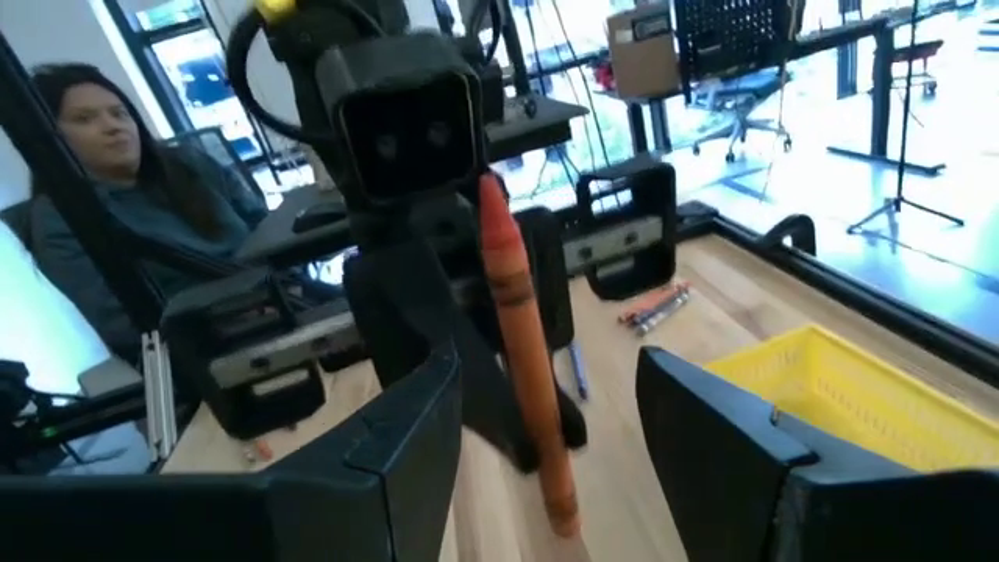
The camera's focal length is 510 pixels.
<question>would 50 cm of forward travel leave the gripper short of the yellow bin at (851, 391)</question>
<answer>No</answer>
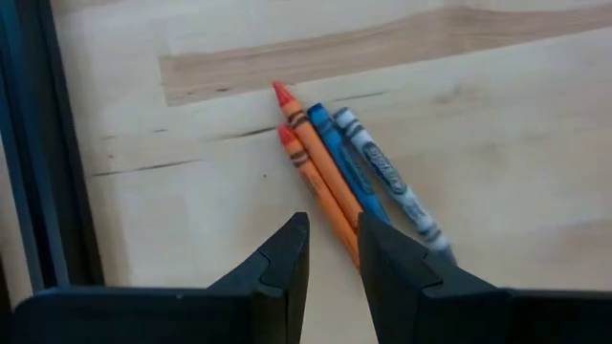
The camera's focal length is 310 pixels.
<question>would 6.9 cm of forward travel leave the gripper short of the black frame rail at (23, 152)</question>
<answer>No</answer>
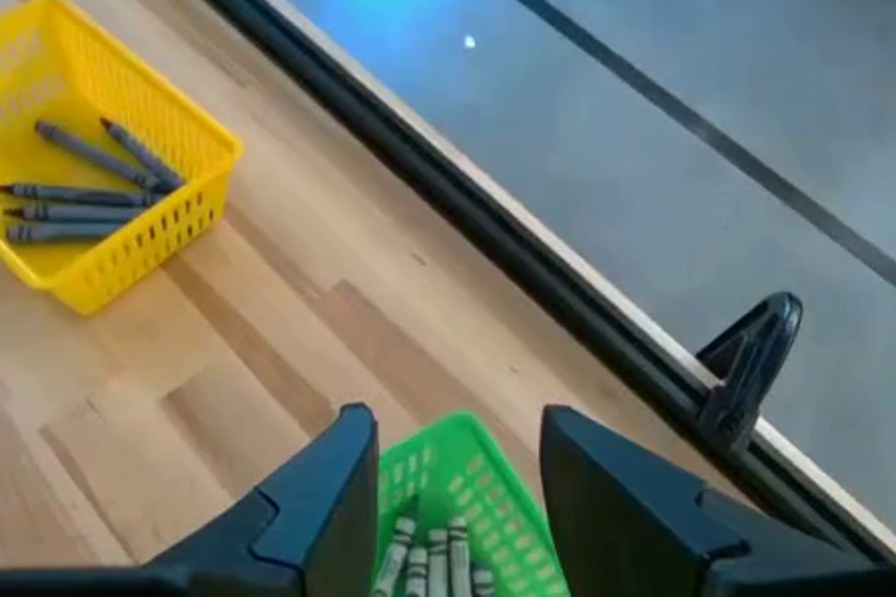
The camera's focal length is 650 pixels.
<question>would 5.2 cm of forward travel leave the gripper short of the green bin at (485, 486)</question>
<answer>Yes</answer>
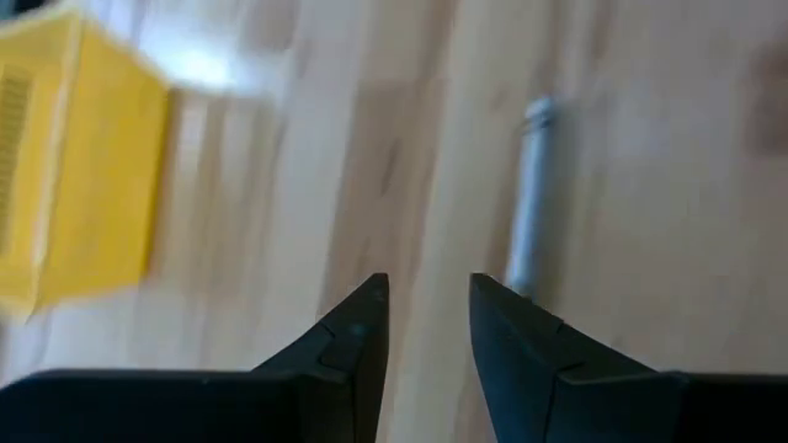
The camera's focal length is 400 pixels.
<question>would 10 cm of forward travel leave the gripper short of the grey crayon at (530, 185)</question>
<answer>No</answer>
